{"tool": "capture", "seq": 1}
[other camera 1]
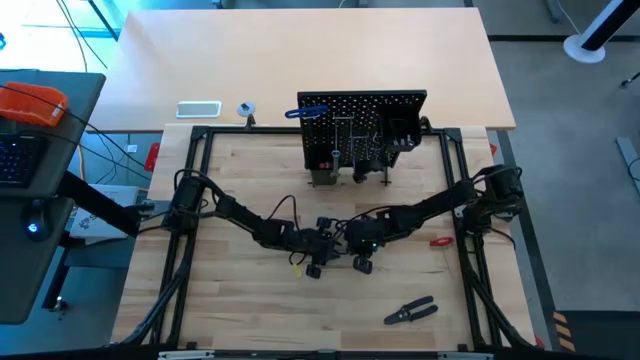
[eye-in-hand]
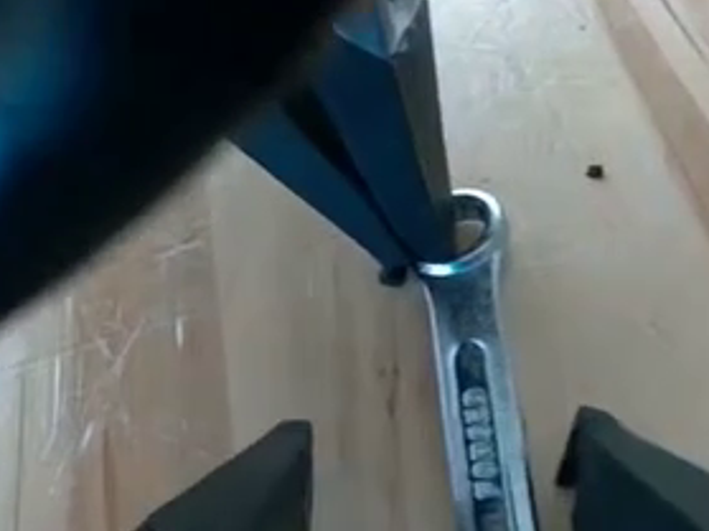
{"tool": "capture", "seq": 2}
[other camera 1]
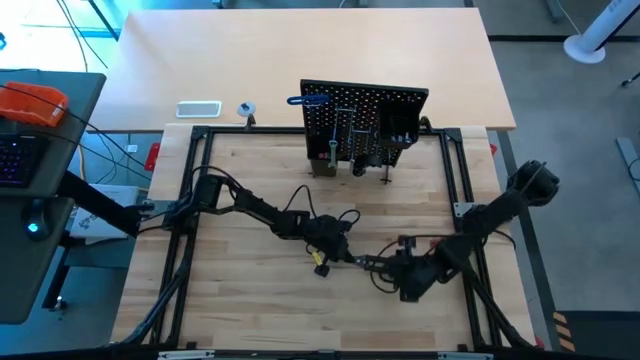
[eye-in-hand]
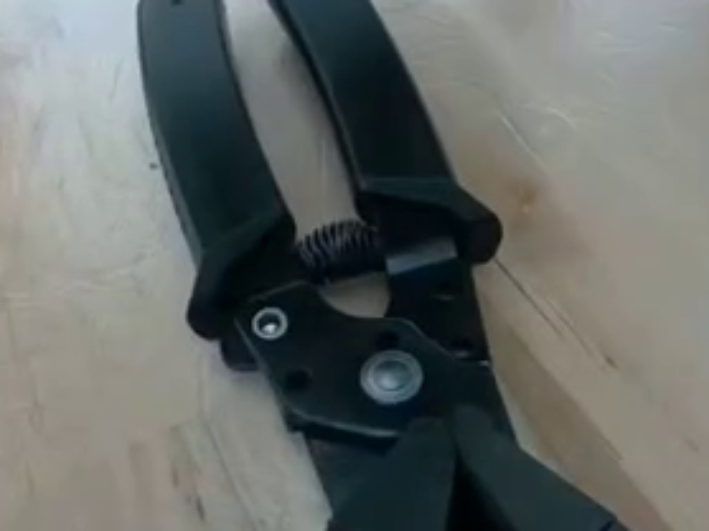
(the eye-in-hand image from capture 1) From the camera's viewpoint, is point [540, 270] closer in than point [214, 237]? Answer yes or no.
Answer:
Yes.
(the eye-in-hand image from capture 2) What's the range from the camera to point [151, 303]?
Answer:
About 19.1 centimeters.
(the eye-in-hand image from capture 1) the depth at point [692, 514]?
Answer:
About 7.3 centimeters.
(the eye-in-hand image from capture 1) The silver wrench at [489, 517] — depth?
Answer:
About 9.6 centimeters.
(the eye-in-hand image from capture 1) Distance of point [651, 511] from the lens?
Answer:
About 7.9 centimeters.
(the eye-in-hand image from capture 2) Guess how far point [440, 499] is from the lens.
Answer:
About 7.9 centimeters.
